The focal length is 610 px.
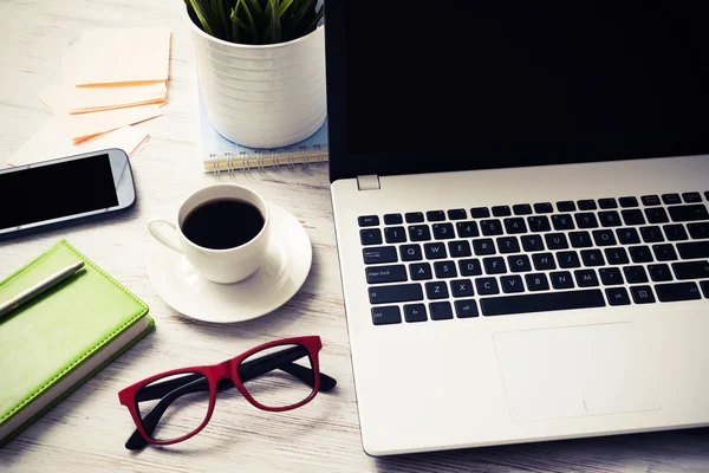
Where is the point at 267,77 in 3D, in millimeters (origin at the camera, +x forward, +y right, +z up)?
(644, -92, 168)

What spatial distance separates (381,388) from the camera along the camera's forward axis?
51cm

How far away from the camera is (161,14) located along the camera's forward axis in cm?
90

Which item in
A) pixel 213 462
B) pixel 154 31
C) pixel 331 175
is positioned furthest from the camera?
pixel 154 31

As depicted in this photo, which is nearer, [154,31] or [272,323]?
[272,323]

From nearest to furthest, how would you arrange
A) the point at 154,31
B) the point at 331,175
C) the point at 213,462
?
1. the point at 213,462
2. the point at 331,175
3. the point at 154,31

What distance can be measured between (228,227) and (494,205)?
0.27 metres

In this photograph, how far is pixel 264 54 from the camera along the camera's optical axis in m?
0.62

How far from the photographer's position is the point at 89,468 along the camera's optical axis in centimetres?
50

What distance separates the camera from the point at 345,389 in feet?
1.82

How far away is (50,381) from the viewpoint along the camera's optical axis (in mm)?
513

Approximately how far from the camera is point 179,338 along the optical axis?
58cm

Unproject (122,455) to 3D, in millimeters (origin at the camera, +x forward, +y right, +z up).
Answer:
(514, -196, -185)

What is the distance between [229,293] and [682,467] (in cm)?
43

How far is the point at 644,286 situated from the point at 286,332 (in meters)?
0.34

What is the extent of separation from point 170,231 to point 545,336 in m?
0.37

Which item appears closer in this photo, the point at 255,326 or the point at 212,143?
the point at 255,326

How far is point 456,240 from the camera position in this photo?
1.96 ft

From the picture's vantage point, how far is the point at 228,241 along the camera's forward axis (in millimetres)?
573

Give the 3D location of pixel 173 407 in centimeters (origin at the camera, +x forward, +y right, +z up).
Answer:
(54, -16, -15)

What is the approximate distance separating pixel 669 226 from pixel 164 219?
1.64ft

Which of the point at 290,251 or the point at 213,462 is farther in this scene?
the point at 290,251

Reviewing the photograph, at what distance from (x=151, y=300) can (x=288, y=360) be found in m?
0.16
